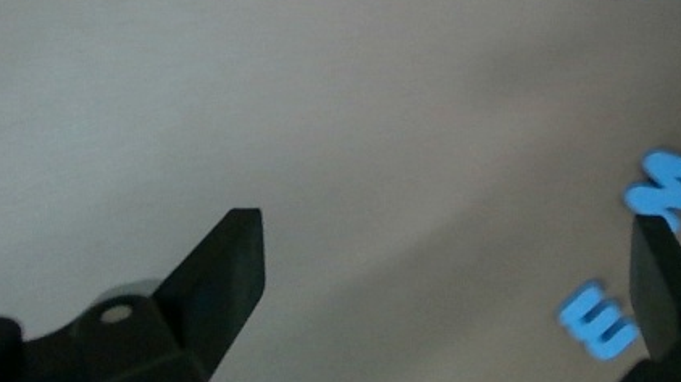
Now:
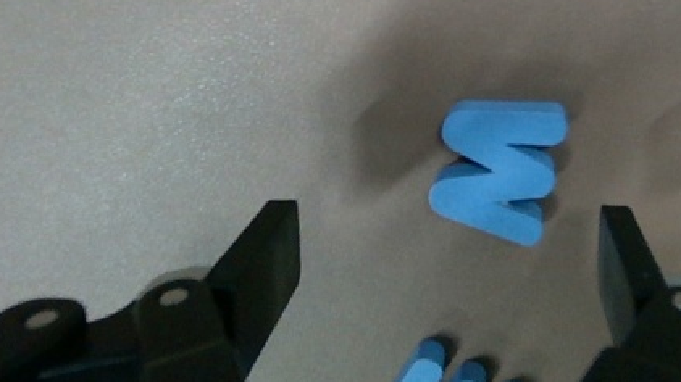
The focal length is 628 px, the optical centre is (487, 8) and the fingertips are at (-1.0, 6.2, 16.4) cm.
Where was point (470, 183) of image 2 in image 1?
[648, 193]
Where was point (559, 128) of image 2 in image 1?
out of view
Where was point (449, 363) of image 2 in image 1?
[602, 295]
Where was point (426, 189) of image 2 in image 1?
[623, 192]
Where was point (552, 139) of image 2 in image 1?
out of view
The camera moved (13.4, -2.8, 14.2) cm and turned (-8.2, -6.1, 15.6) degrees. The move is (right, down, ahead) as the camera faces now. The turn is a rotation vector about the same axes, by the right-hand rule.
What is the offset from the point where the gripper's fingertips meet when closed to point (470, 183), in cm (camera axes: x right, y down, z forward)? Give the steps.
Same point in image 1: (648, 193)
Lens distortion: small
With the camera's turn undone = (648, 193) rotated by (8.2, 6.1, -15.6) degrees = (748, 46)
Disparity in x = 748 - 470 = 278 px
Pixels from centre = 748 - 487 = 261 px
Depth = (focal length · move right - pixels from centre · move ahead) / disparity = (628 · 13.4 - 261 · 14.2) / 278 = (8415.2 - 3706.2) / 278 = 4709 / 278 = 16.9 cm
Right of the camera = (x - centre x) · depth / focal length = (470 - 487) · 16.9 / 628 = -0.5 cm
Down from the camera = (y - centre y) · depth / focal length = (183 - 8) · 16.9 / 628 = 4.7 cm
From the fingertips = (right, down, depth) - fingertips = (-0.5, 4.7, 16.9) - (-1.0, 6.2, 16.4) = (0.5, -1.5, 0.5) cm
Is that point where the fingertips would close? maybe
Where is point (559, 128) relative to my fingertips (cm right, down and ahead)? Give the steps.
Same point in image 1: out of view, so can't triangulate
Estimated depth ≈ 16.0 cm
Right of the camera = (x - centre x) · depth / focal length = (559 - 487) · 16.0 / 628 = 1.8 cm
Down from the camera = (y - centre y) · depth / focal length = (128 - 8) · 16.0 / 628 = 3.1 cm
From the fingertips = (right, down, depth) - fingertips = (1.8, 3.1, 16.0) - (-1.0, 6.2, 16.4) = (2.8, -3.1, -0.4) cm
Is that point where the fingertips would close? no
